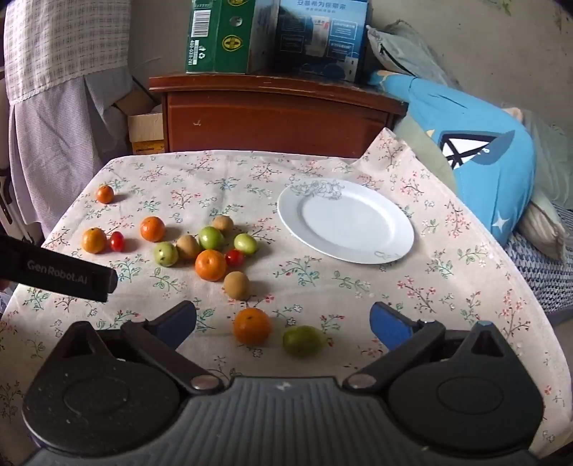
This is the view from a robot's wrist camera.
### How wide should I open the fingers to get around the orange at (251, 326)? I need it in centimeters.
3.2 centimeters

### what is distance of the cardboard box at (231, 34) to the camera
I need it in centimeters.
34.3 centimeters

